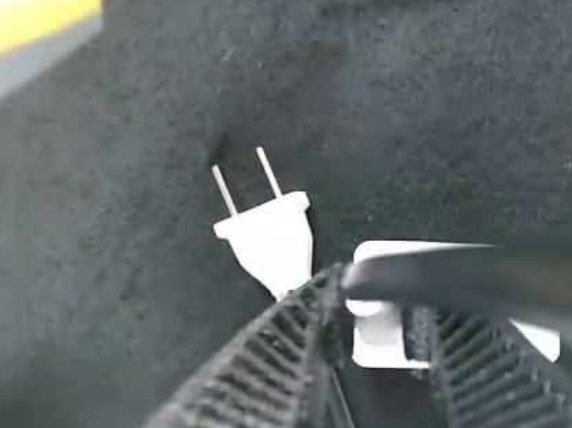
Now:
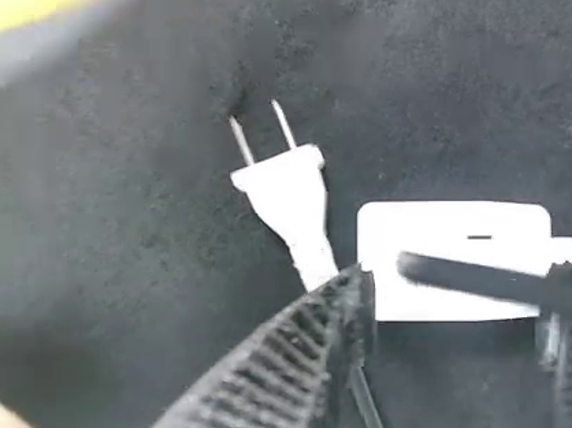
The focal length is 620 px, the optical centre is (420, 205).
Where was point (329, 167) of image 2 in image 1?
[315, 210]
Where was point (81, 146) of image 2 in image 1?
[56, 198]
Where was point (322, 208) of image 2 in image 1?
[308, 254]
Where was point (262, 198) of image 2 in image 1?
[244, 248]
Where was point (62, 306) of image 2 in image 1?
[34, 369]
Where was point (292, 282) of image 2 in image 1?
hidden
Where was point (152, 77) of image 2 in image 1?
[131, 124]
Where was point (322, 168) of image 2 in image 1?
[307, 211]
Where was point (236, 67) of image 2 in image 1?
[218, 112]
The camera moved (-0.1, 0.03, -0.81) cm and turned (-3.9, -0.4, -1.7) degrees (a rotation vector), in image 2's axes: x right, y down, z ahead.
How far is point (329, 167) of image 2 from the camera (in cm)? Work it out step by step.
Match in image 1: (315, 210)
Lens distortion: small
Without the rotation = (315, 210) rotated by (3.9, 0.4, 1.7) degrees = (320, 165)
Parallax in x = 320 − 329 = -9 px, too small to triangulate
Estimated depth ≈ 17.5 cm
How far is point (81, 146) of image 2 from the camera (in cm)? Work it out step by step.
Match in image 1: (56, 198)
Lens distortion: small
Without the rotation = (56, 198) rotated by (3.9, 0.4, 1.7) degrees = (61, 145)
Parallax in x = 61 − 81 = -20 px
Pixels from centre = 61 − 420 = -359 px
Depth = (focal length × move right − pixels from centre × move ahead) ÷ parallax = (620 × (-0.1) − (-359) × (-0.81)) ÷ (-20) = (-62 − 290.79) ÷ (-20) = -352.79 ÷ (-20) = 17.6 cm
